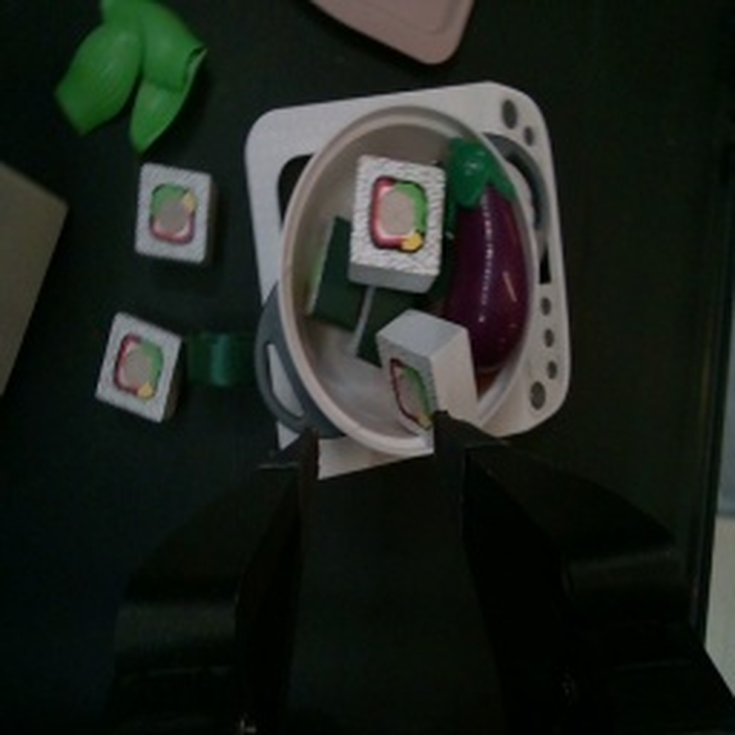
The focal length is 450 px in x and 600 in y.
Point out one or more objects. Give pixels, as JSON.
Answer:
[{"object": "pot", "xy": [325, 417]}, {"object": "green toy", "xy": [130, 73]}, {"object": "purple eggplant", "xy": [486, 251]}]

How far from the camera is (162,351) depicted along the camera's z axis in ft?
0.74
